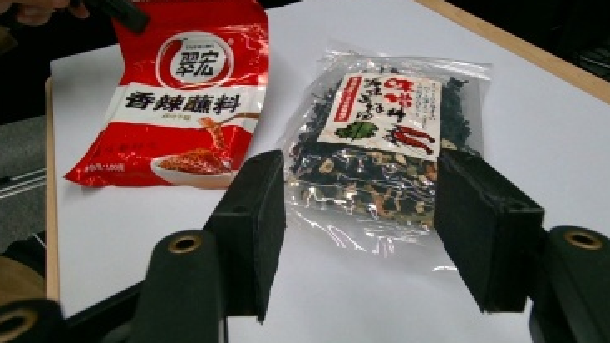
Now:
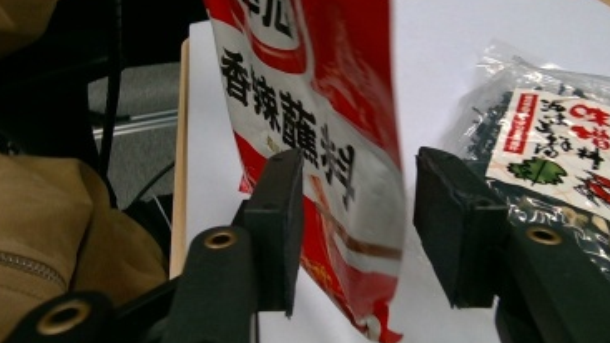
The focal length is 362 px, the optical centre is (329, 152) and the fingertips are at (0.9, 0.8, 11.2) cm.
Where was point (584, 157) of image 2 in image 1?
[391, 115]
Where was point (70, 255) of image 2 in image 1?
out of view
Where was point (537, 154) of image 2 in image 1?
[358, 118]
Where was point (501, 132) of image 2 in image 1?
[332, 108]
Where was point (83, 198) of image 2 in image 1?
out of view
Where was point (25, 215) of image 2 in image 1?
out of view
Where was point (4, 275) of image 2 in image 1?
out of view
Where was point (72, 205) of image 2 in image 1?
out of view
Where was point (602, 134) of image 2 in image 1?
[406, 96]
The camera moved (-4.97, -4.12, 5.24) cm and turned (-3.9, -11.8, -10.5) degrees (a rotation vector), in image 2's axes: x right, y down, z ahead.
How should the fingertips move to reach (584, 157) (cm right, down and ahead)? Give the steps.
Same point in image 1: (391, 115)
Lens distortion: small
Without the rotation = (391, 115) rotated by (3.9, 11.8, 10.5) degrees = (481, 107)
Disparity in x = 481 − 584 = -103 px
Pixels from centre = 481 − 329 = 152 px
Depth = (focal length × move right − pixels from centre × move ahead) / disparity = (362 × (-4.97) − 152 × 5.24) / (-103) = (-1799.14 − 796.48) / (-103) = -2595.62 / (-103) = 25.2 cm
Right of the camera ≈ 17.9 cm
Down from the camera ≈ 0.3 cm
Offset = (right, down, depth) − fingertips = (17.9, 0.3, 25.2) − (0.9, 0.8, 11.2) = (17.0, -0.5, 14.0) cm
Between the fingers? no
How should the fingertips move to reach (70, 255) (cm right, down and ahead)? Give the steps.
Same point in image 1: out of view, so can't triangulate
Estimated depth ≈ 21.0 cm
Right of the camera ≈ -15.2 cm
Down from the camera ≈ 6.0 cm
Offset = (right, down, depth) − fingertips = (-15.2, 6.0, 21.0) − (0.9, 0.8, 11.2) = (-16.1, 5.2, 9.8) cm
Between the fingers? no
